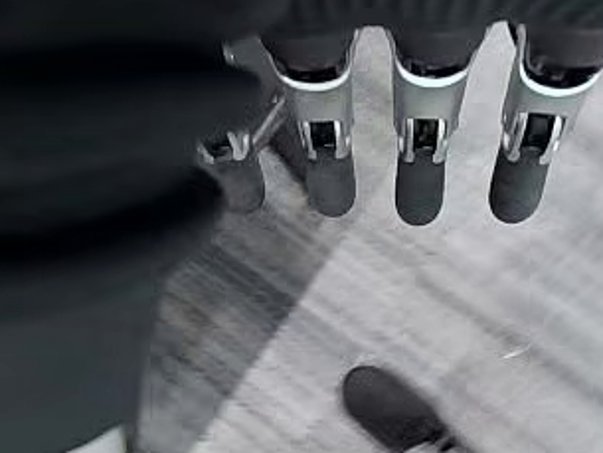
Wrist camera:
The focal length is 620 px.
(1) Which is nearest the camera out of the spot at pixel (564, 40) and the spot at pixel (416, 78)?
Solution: the spot at pixel (564, 40)
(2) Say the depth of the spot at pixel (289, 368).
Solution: about 59.0 centimeters
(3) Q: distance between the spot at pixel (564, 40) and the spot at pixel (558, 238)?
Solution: about 49.5 centimeters
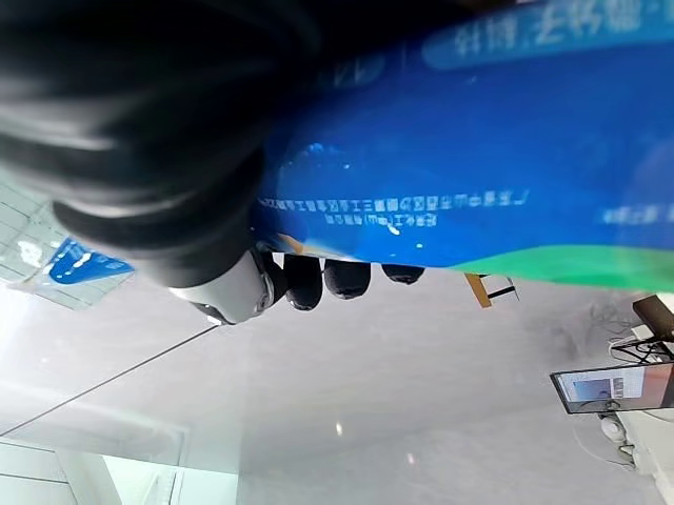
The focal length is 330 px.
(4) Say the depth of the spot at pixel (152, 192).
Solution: about 6.3 centimeters
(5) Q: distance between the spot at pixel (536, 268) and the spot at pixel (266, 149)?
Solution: about 6.8 centimeters
